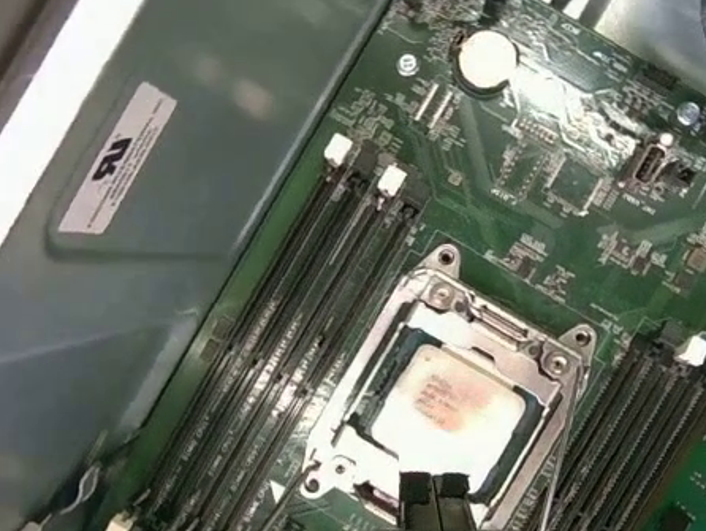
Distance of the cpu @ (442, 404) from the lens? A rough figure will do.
approx. 8 inches
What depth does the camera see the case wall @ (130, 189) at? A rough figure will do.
approx. 5 inches
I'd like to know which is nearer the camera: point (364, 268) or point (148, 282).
point (148, 282)
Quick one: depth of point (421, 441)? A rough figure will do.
approx. 8 inches
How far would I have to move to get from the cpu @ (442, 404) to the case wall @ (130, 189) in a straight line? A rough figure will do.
approx. 5 inches
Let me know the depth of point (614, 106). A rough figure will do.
approx. 8 inches
